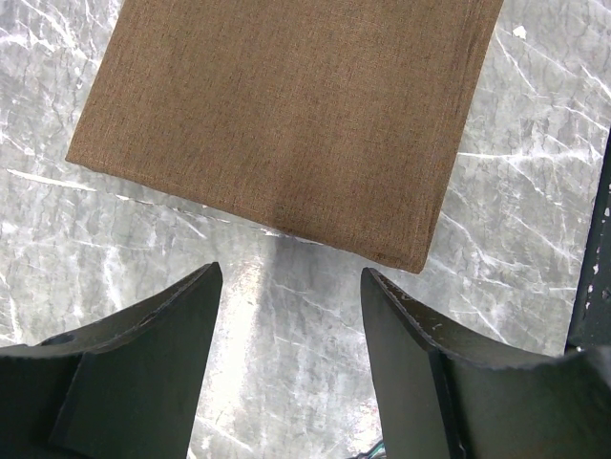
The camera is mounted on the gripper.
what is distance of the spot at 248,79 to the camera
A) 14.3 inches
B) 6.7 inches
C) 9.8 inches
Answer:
C) 9.8 inches
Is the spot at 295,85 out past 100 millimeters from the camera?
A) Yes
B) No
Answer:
A) Yes
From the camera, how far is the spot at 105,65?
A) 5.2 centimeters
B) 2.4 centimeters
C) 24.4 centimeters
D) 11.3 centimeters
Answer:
C) 24.4 centimeters
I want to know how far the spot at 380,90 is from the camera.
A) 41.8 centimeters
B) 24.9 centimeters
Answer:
B) 24.9 centimeters
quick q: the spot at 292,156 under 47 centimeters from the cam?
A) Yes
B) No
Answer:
A) Yes
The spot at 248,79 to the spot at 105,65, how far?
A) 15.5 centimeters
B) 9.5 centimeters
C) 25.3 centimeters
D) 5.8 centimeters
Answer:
B) 9.5 centimeters
